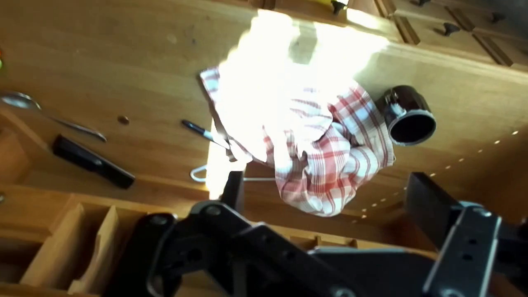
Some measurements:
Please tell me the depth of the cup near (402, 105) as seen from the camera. About 47.3 centimetres
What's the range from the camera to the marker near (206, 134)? About 65.1 centimetres
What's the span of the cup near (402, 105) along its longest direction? About 10.4 centimetres
